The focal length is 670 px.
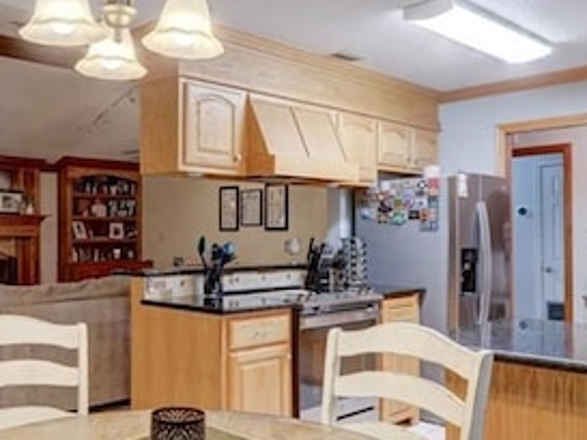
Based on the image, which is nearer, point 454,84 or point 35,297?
point 35,297

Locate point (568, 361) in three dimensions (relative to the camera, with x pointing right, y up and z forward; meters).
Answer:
(0.75, -0.40, 2.01)

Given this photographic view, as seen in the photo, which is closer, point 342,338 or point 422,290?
point 342,338

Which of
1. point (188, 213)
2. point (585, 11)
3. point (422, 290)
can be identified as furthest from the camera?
point (188, 213)

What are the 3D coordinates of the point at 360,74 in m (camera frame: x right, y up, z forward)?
(0.42, 1.00, 4.71)

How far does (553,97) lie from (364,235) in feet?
5.25

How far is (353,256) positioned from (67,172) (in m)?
5.07

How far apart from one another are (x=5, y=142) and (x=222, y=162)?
16.3ft

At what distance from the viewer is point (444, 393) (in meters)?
1.73

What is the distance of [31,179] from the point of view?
333 inches

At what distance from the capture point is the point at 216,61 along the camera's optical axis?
3743 mm

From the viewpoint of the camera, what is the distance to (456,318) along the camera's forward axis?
4.77m

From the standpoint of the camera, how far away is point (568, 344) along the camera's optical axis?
2268 millimetres

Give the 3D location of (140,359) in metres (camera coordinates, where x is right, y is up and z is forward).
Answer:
(-0.90, -0.82, 3.80)

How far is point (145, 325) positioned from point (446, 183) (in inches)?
89.0

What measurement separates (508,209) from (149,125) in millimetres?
2823

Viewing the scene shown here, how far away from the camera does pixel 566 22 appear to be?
372 cm

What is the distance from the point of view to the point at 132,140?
27.5ft

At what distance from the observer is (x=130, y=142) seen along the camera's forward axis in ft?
27.7

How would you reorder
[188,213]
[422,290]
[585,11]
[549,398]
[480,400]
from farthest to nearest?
[188,213], [422,290], [585,11], [549,398], [480,400]

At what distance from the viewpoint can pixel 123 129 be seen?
8.04 metres

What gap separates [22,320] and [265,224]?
408cm

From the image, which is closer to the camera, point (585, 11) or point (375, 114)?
point (585, 11)
